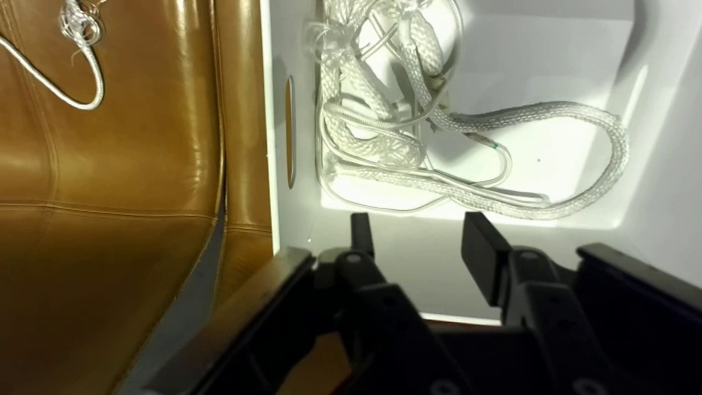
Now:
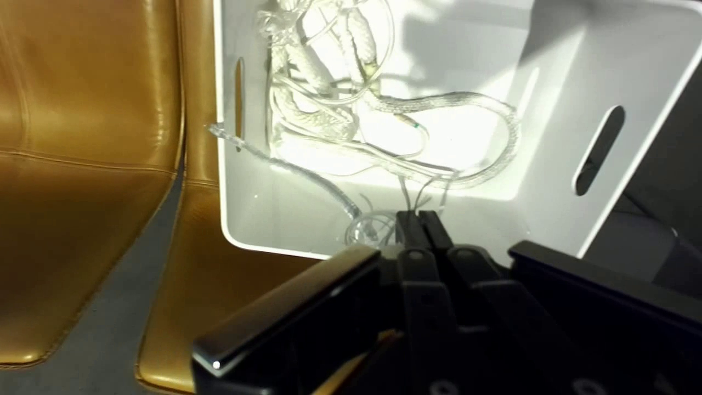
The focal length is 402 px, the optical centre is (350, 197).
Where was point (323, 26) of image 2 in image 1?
[380, 37]
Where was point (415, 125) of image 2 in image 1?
[494, 145]
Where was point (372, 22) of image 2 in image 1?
[439, 27]
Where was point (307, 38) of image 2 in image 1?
[361, 54]
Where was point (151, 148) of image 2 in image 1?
[188, 192]
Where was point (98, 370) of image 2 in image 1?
out of view
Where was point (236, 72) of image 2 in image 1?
[286, 92]
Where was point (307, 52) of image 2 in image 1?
[363, 69]
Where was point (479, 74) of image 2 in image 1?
[570, 78]
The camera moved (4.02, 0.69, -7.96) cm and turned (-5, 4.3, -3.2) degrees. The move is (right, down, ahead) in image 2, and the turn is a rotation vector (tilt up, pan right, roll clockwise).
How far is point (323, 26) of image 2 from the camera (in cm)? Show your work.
In image 1: (380, 37)
Lens distortion: small
Without the rotation = (380, 37) rotated by (5, -4.3, 3.2) degrees = (361, -3)
Parallax in x = 361 − 323 = 38 px
Pixels from centre = 361 − 350 = 11 px
Depth = (focal length × move right − pixels from centre × move ahead) ÷ parallax = (402 × 4.02 − 11 × (-7.96)) ÷ 38 = (1616.04 − (-87.56)) ÷ 38 = 1703.6 ÷ 38 = 44.8 cm
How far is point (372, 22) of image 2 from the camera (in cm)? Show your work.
In image 1: (439, 27)
Lens distortion: small
Without the rotation = (439, 27) rotated by (5, -4.3, 3.2) degrees = (421, -8)
Parallax in x = 421 − 372 = 49 px
Pixels from centre = 421 − 350 = 71 px
Depth = (focal length × move right − pixels from centre × move ahead) ÷ parallax = (402 × 4.02 − 71 × (-7.96)) ÷ 49 = (1616.04 − (-565.16)) ÷ 49 = 2181.2 ÷ 49 = 44.5 cm
